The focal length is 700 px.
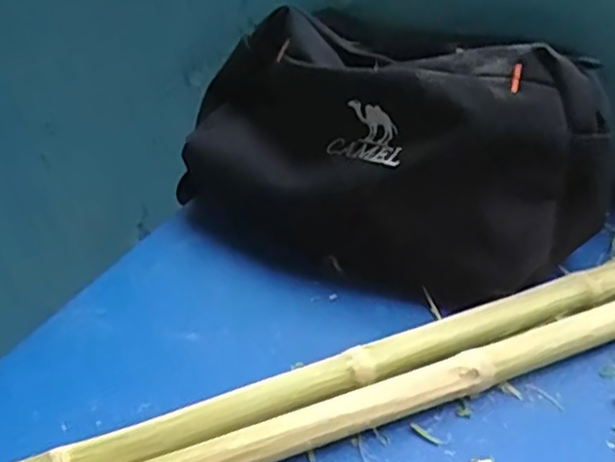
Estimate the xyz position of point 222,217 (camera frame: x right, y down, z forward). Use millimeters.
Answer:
(-60, -9, 488)

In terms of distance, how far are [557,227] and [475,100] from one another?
0.09 m

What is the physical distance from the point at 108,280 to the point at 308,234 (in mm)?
130

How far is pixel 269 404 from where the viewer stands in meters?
0.34

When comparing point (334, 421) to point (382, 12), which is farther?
point (382, 12)

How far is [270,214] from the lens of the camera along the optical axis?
0.47 m

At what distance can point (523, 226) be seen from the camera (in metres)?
0.40

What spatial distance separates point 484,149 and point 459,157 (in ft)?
0.05

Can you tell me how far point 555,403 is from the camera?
14.12 inches

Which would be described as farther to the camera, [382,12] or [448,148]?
[382,12]

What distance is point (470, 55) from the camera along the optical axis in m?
0.41

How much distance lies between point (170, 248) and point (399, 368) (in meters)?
0.19

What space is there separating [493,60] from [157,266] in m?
0.24

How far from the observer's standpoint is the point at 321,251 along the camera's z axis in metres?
0.45

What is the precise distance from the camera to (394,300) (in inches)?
17.04

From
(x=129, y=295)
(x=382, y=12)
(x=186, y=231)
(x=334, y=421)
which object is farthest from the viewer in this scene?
(x=382, y=12)

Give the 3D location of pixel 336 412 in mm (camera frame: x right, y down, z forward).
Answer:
(14, 87, 338)

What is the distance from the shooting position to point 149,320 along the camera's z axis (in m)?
0.42

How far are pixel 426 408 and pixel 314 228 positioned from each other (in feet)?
0.48

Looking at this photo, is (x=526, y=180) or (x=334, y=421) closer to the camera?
(x=334, y=421)

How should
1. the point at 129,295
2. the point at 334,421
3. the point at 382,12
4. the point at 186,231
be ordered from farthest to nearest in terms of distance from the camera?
1. the point at 382,12
2. the point at 186,231
3. the point at 129,295
4. the point at 334,421

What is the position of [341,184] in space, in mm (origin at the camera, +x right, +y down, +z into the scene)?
(22, -30, 446)

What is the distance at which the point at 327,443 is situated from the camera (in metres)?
0.34
